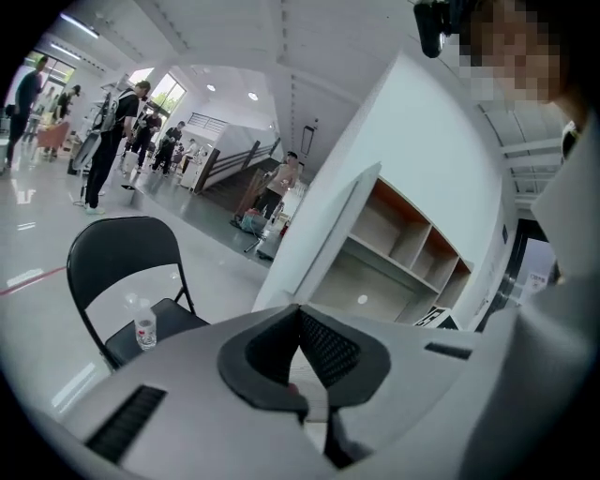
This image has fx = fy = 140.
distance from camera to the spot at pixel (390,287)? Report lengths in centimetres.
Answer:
about 61.6 cm
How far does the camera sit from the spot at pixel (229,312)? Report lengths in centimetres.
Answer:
about 114.5 cm
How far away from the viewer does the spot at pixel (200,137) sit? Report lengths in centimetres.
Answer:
about 309.3 cm
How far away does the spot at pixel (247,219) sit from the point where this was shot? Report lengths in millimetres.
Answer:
about 2643 mm
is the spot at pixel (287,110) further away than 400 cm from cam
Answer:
no
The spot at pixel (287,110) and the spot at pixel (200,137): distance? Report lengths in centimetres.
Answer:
about 274.0 cm
